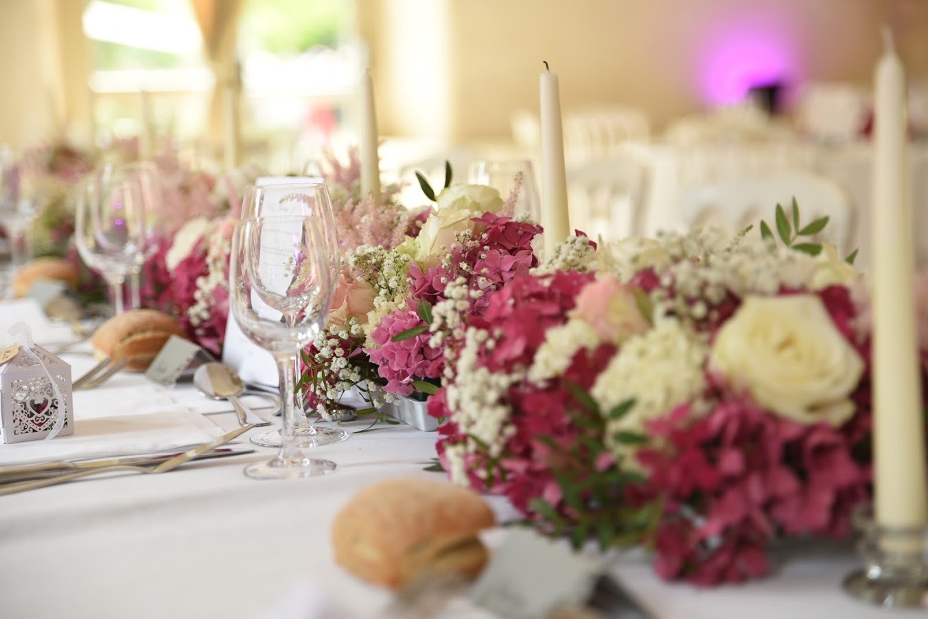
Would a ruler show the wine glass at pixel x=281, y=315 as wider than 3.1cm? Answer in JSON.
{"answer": true}
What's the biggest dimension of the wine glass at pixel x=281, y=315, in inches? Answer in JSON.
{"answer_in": 6.9}
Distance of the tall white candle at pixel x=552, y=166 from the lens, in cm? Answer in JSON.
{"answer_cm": 109.3}
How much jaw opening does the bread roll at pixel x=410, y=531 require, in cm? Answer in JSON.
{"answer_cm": 5.6}
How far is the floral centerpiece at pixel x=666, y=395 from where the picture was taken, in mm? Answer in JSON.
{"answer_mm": 873}
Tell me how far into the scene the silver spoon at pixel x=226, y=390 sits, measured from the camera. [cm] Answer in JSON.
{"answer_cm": 130.5}
